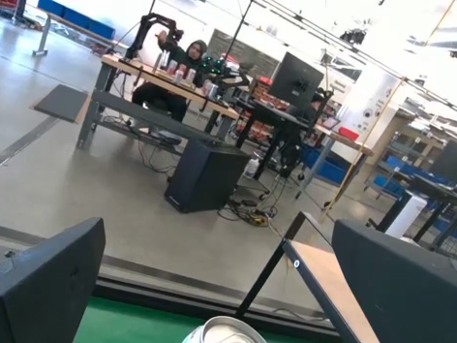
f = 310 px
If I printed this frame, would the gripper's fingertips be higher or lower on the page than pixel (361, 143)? Lower.
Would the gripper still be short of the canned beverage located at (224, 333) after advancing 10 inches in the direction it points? No.
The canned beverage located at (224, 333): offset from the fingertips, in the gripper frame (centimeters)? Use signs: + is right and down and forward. +2.7, +23.8, +18.1
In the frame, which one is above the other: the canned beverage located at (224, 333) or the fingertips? The fingertips.
